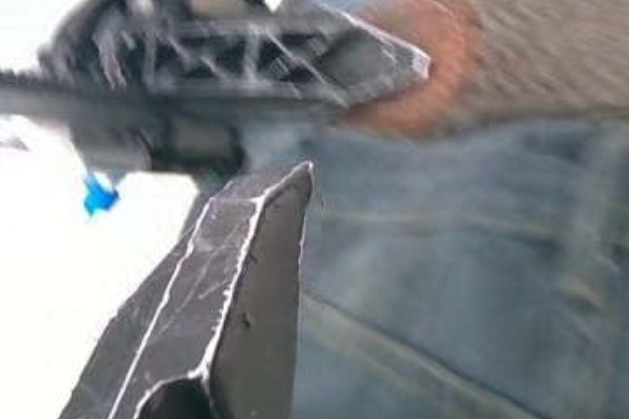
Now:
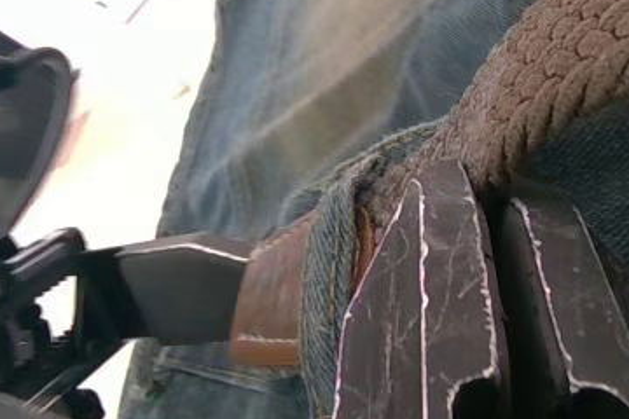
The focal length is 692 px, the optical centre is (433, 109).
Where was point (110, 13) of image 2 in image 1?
out of view
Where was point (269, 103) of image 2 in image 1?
hidden
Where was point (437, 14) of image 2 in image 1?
out of view
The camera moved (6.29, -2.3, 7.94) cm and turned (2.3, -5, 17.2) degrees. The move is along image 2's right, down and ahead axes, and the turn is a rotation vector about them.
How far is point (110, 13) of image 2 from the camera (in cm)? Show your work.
Match in image 1: out of view, so can't triangulate
Depth ≈ 67.0 cm
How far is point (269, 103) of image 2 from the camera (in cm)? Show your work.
Match in image 1: hidden, so can't triangulate
Depth ≈ 33.4 cm
